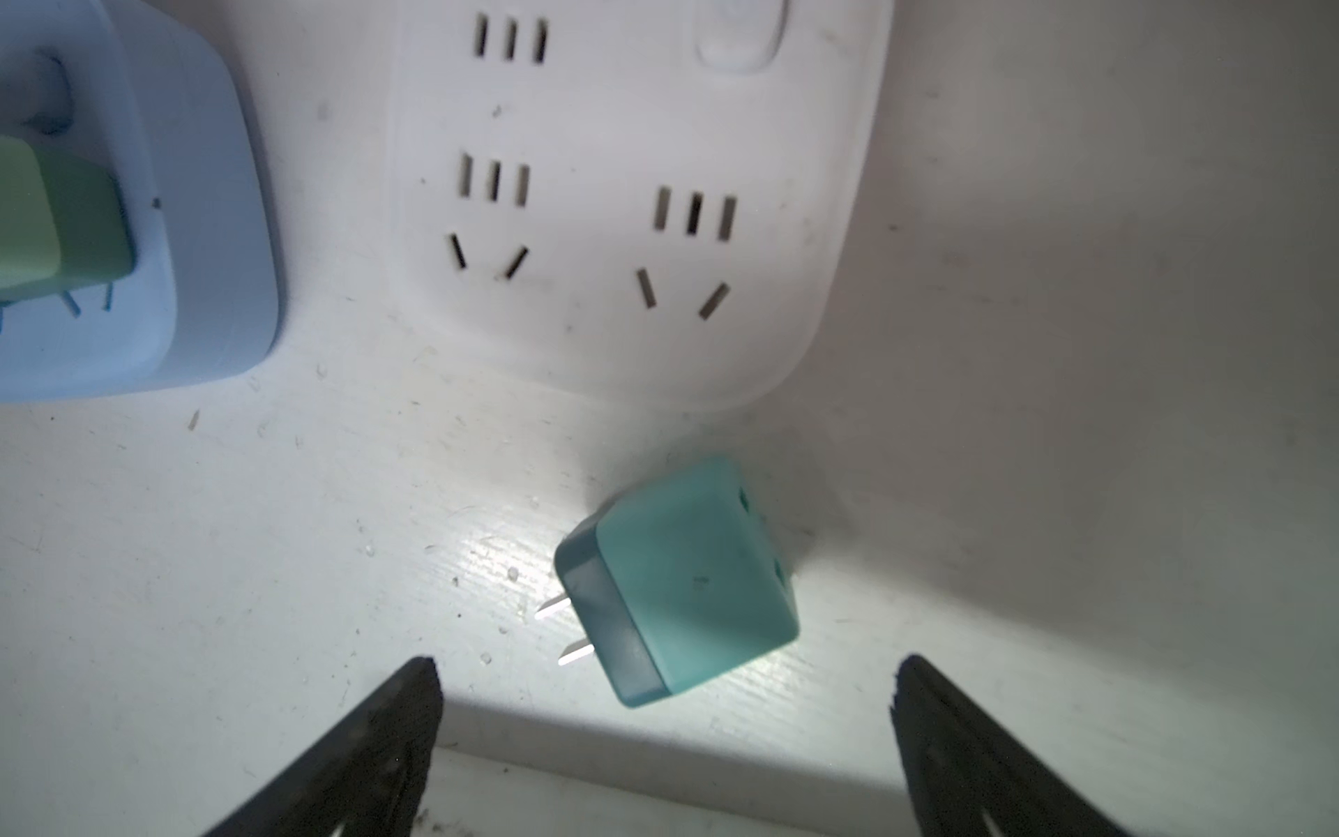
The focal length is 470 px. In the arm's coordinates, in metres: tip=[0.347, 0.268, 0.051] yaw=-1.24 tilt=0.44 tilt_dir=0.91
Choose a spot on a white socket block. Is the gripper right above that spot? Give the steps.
White socket block: pixel (616, 217)
Where the gripper would land: (677, 639)
Gap right in the image: about -0.012 m
Gap up in the image: about 0.086 m
Image right, in the arm's axes = (cos(yaw), sin(yaw)) = (cos(-1.24), sin(-1.24)) = (0.325, -0.946)
Image up, in the arm's axes = (-sin(yaw), cos(yaw)) = (0.946, 0.325)
Move = gap right * image right + gap up * image up = -0.012 * (0.325, -0.946) + 0.086 * (0.946, 0.325) = (0.077, 0.039) m
Target = tip + move = (0.347, 0.268) + (0.077, 0.039) = (0.424, 0.307) m
Length of the move = sqrt(0.077^2 + 0.039^2) = 0.086 m
Lined up (within 0.02 m)? 0.086 >= 0.02, so no
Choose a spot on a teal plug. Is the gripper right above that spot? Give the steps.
Teal plug: pixel (677, 579)
Where the gripper would land: (677, 639)
Gap right in the image: about 0.000 m
Gap up in the image: about 0.014 m
Image right, in the arm's axes = (cos(yaw), sin(yaw)) = (cos(-1.24), sin(-1.24)) = (0.325, -0.946)
Image up, in the arm's axes = (-sin(yaw), cos(yaw)) = (0.946, 0.325)
Move = gap right * image right + gap up * image up = 0.000 * (0.325, -0.946) + 0.014 * (0.946, 0.325) = (0.013, 0.005) m
Target = tip + move = (0.347, 0.268) + (0.013, 0.005) = (0.360, 0.273) m
Length of the move = sqrt(0.013^2 + 0.005^2) = 0.014 m
Lined up (within 0.02 m)? 0.014 < 0.02, so yes
